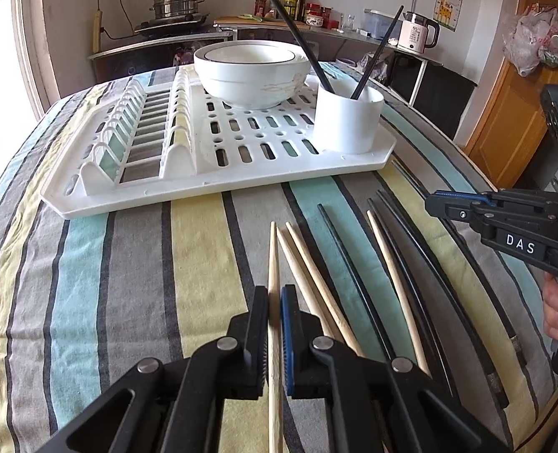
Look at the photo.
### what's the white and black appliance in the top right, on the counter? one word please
kettle

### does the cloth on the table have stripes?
yes, it does

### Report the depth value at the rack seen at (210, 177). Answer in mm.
209 mm from the camera.

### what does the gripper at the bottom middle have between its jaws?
it's holding a light wooden stick that looks like a chopstick.

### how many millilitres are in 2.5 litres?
there are 2500 millilitres in 2.5 litres.

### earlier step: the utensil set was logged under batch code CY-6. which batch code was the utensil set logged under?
the utensil set was logged under batch code CY-6.

